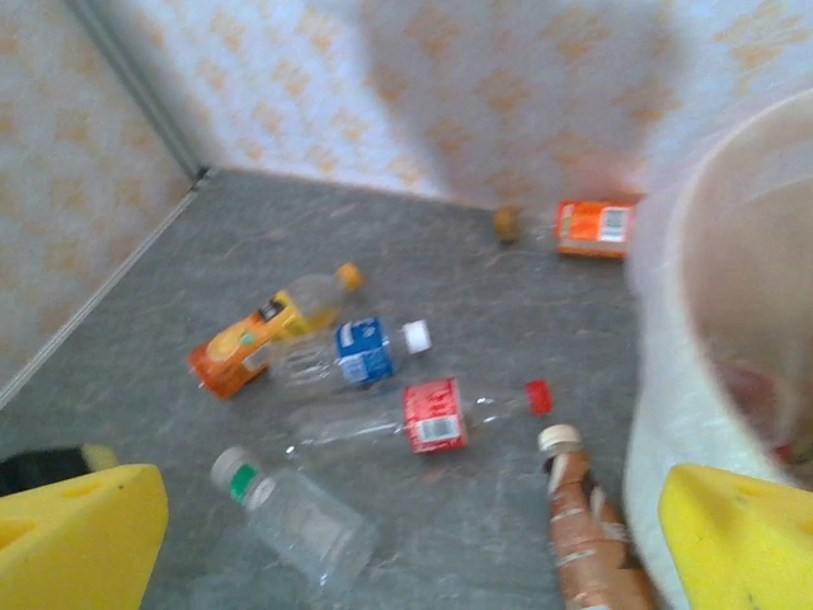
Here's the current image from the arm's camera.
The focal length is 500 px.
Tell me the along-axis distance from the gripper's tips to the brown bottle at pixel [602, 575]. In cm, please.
About 14.9 cm.
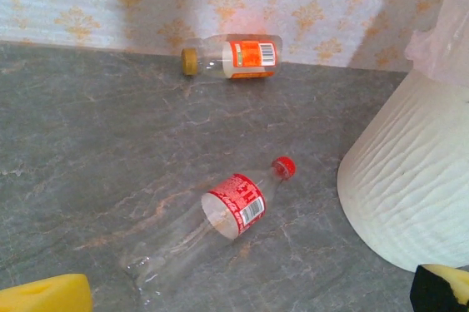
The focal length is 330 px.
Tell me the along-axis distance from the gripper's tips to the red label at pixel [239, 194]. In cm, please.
About 24.1 cm.
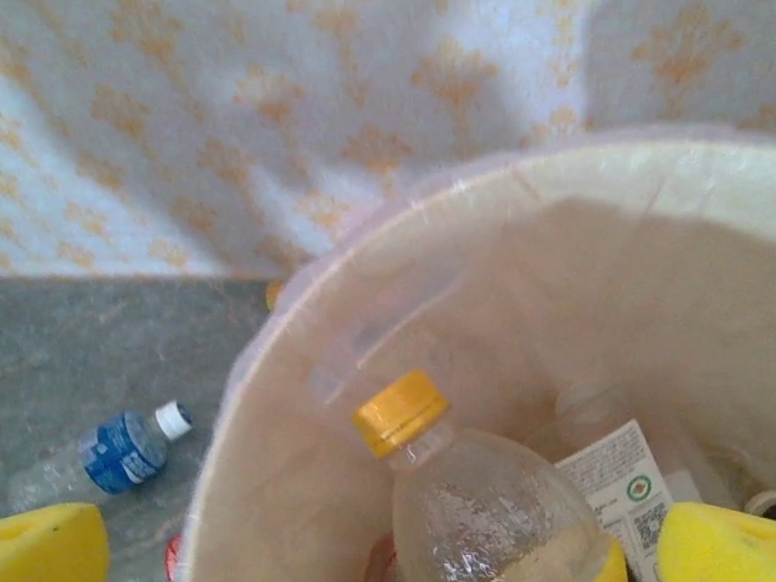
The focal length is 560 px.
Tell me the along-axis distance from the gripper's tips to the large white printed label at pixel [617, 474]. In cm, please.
About 13.0 cm.
